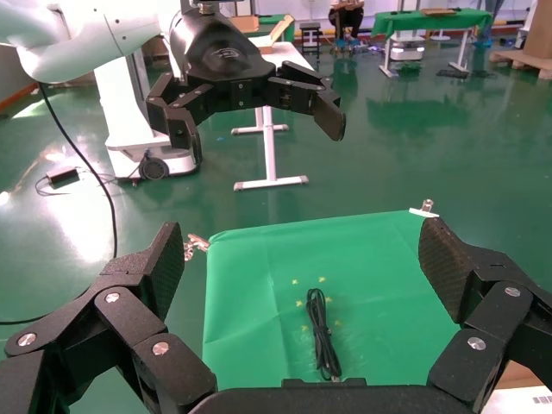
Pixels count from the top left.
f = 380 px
Measured from the camera, is point (539, 352) farther than point (277, 285)? (Y/N)
N

depth from camera for point (154, 337)
(in centimetres) Just the number.
8.5

Camera-to-point (509, 198) range? (in centimetres) Just the number.
208.9

What's the distance between point (277, 285) and point (335, 288)? (in centimetres) Just the number.
12.0

Work out how far point (509, 198) is from point (154, 337). (in centimetres) Just the number.
240.8

Which sits in front relative to the camera, point (451, 197) or point (404, 371)?
point (404, 371)

depth of point (335, 288)
(in centimetres) Just the number.
77.6

Straight-line distance, point (451, 197) to point (404, 371)? (in centimetres) Just the number.
173.2

